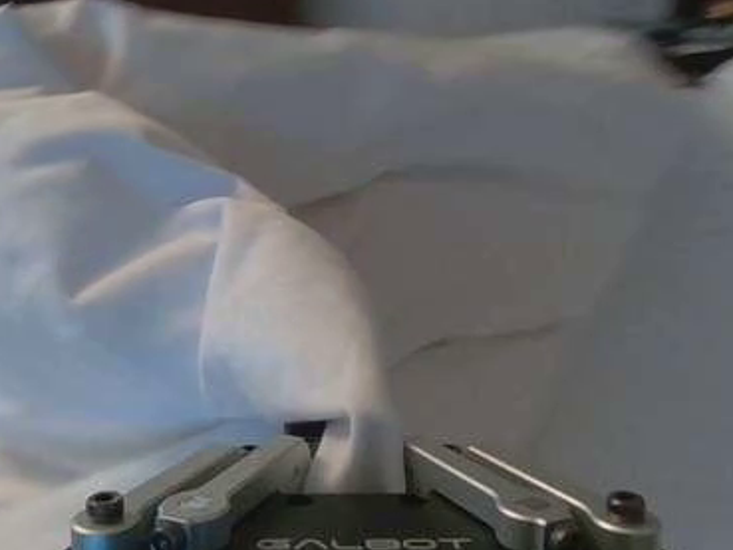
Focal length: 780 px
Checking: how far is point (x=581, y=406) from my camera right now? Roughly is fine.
0.71 m from the camera.
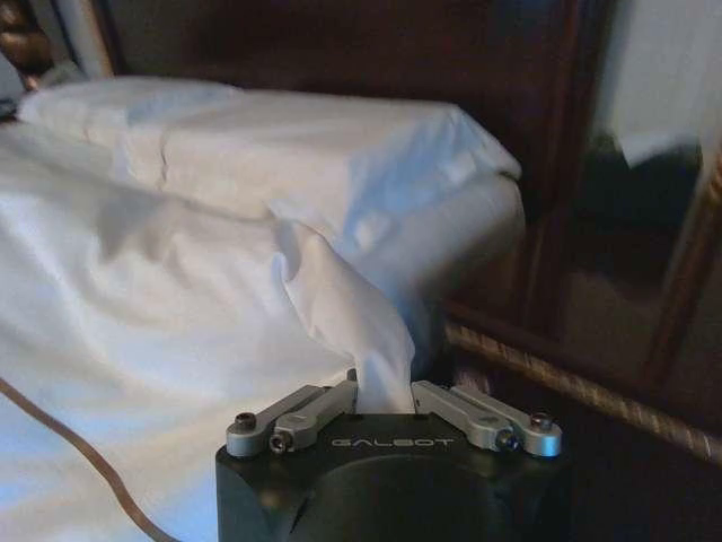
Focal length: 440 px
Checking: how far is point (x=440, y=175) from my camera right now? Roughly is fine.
0.72 m from the camera.
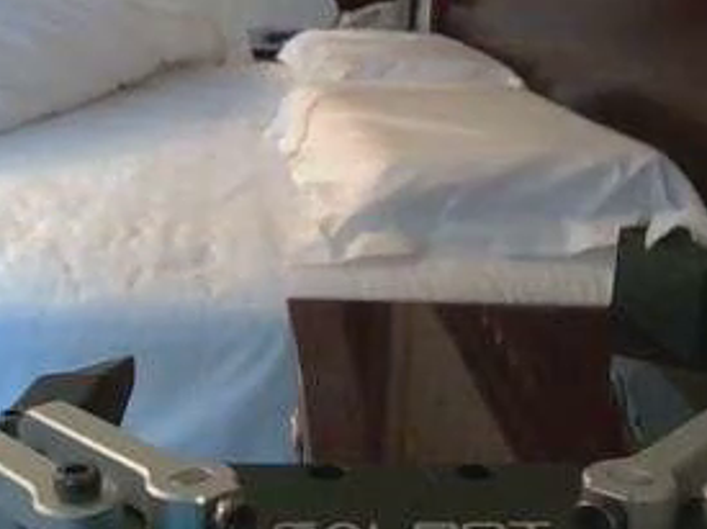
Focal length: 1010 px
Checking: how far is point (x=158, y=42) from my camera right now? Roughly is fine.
2.06 m from the camera.
